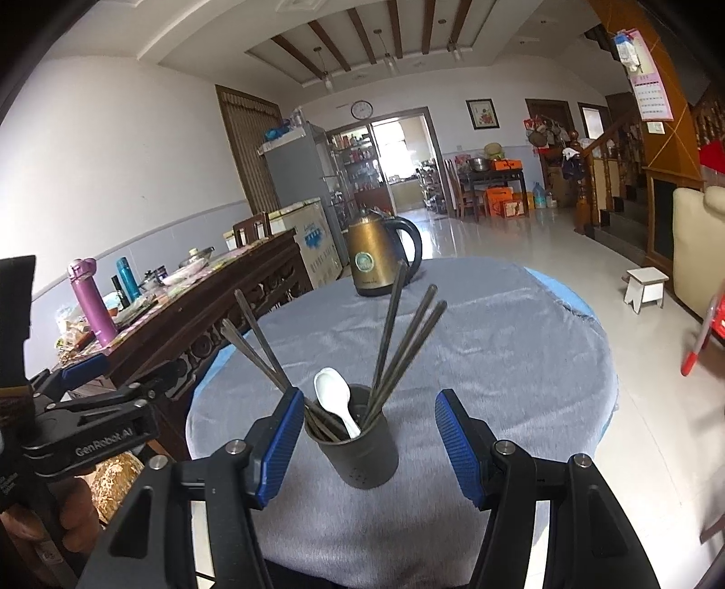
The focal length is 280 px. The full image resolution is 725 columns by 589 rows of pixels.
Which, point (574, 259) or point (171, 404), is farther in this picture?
point (574, 259)

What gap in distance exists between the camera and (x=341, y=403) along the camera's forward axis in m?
0.275

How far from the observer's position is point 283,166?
2.657m

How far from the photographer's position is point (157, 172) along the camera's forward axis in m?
1.281

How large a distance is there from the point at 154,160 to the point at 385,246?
182.3 cm

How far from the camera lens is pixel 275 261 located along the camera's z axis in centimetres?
98.5

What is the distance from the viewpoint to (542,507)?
0.188m

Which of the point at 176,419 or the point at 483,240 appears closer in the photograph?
the point at 176,419

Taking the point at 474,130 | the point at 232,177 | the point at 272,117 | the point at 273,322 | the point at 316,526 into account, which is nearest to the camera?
the point at 316,526

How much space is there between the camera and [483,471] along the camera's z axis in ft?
0.241

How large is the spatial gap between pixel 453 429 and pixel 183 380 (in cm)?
63.7

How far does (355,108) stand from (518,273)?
4.446 meters

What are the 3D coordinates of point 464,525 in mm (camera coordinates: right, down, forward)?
(93, 198, 202)

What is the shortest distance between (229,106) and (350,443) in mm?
3262

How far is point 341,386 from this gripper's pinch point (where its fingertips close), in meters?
0.154

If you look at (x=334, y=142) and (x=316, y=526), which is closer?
(x=316, y=526)

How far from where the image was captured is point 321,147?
9.179 feet

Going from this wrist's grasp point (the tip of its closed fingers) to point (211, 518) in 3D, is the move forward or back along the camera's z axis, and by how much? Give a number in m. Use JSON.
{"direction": "back", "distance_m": 0.078}

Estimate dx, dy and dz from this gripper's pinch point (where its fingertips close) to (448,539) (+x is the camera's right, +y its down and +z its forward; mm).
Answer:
(75, 171, 64)

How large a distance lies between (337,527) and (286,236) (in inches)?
41.37

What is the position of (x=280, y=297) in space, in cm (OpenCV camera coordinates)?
(-32.3, -8.0, 101.0)

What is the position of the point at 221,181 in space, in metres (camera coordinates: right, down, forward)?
(-1.267, -1.204, 1.979)

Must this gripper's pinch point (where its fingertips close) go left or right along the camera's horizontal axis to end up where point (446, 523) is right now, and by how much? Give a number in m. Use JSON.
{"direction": "right", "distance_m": 0.076}

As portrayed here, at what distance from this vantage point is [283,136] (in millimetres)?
2474

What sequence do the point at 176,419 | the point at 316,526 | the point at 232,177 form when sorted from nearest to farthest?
the point at 316,526
the point at 176,419
the point at 232,177

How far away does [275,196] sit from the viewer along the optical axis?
2821 millimetres

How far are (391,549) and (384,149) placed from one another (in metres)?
4.926
